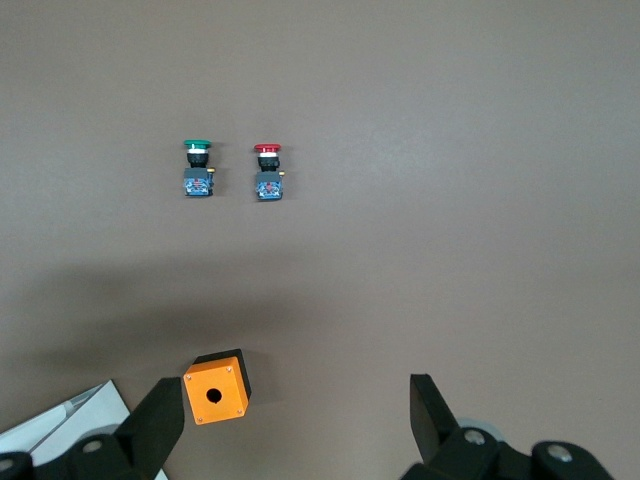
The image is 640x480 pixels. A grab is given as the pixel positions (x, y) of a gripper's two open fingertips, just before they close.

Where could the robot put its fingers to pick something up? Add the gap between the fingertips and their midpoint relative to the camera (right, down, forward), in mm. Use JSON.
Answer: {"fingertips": [[251, 172], [290, 172]], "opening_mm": 56, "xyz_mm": [-75, -101, 564]}

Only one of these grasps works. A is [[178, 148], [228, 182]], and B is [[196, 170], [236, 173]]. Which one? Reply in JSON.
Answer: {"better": "A", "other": "finger_hits_object"}

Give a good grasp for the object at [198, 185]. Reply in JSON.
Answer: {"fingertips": [[183, 168], [223, 169]]}

